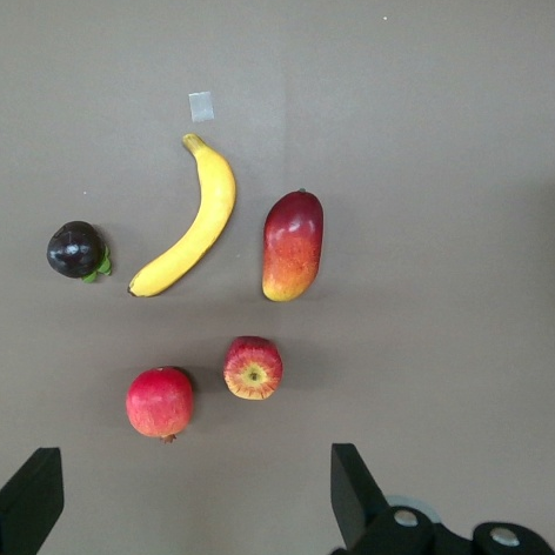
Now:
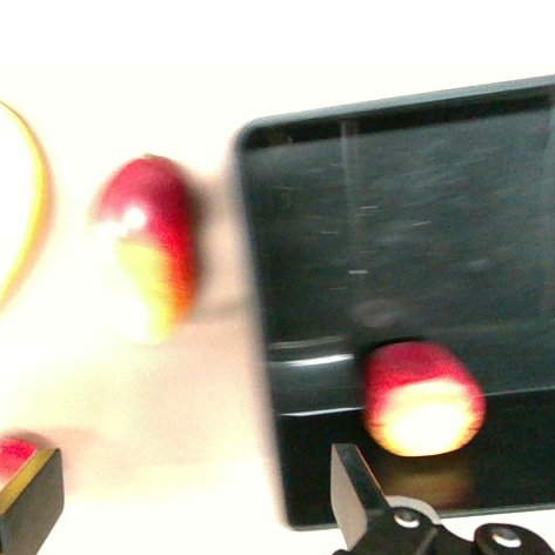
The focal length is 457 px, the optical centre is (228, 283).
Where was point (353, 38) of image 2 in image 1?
[414, 144]
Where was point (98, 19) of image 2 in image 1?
[281, 118]
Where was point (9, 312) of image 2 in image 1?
[188, 278]
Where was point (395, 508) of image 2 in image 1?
on the gripper
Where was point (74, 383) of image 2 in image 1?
[216, 332]
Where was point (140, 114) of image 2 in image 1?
[294, 170]
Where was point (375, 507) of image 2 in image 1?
on the gripper
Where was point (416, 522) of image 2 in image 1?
on the gripper
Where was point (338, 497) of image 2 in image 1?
on the gripper
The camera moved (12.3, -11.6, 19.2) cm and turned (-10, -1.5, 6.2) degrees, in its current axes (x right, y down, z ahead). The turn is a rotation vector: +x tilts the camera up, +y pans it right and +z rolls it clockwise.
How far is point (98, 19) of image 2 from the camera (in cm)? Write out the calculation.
Match in image 1: (281, 118)
Lens distortion: small
With the camera's turn undone = (281, 118) rotated by (10, 1.5, -6.2) degrees = (274, 14)
Disparity in x = 274 - 98 = 176 px
Pixels from centre = 274 - 228 = 46 px
Depth = (focal length * move right - pixels from centre * move ahead) / disparity = (457 * 12.3 - 46 * 19.2) / 176 = (5621.1 - 883.2) / 176 = 4737.9 / 176 = 26.9 cm
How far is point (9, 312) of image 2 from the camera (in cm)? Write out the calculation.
Match in image 1: (188, 278)
Lens distortion: small
With the camera's turn undone = (188, 278) rotated by (10, 1.5, -6.2) degrees = (195, 201)
Disparity in x = 195 - 9 = 186 px
Pixels from centre = 195 - 228 = -33 px
Depth = (focal length * move right - pixels from centre * move ahead) / disparity = (457 * 12.3 - (-33) * 19.2) / 186 = (5621.1 - (-633.6)) / 186 = 6254.7 / 186 = 33.6 cm
